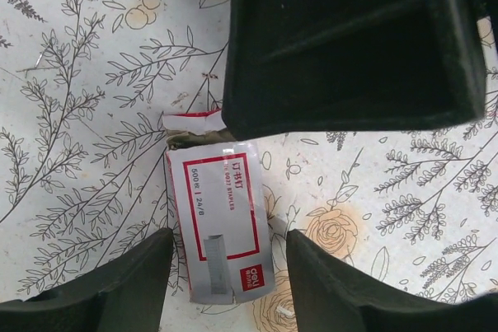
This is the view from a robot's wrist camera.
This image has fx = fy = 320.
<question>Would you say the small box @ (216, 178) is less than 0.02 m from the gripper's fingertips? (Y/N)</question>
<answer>N.</answer>
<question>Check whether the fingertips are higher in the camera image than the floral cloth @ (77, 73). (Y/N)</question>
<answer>N.</answer>
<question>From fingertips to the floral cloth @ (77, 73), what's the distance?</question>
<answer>3.9 in.</answer>
